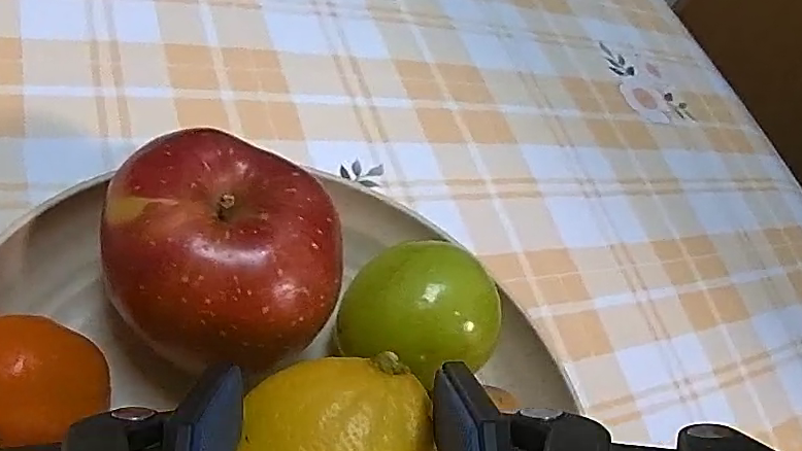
Would the red apple survive a crop that discards the right half of the image?

Yes.

If the green fruit @ (420, 316) were spun around to face directly toward the red apple, which side of the picture would it be facing, right or left?

Left.

For the orange @ (26, 378) to be kept by the crop, which half of the frame should be trimmed off, right or left?

Right.

A pointer held at the green fruit @ (420, 316) should indicate the orange @ (26, 378). Which way in the image does it aim horizontally, left or right?

Left.

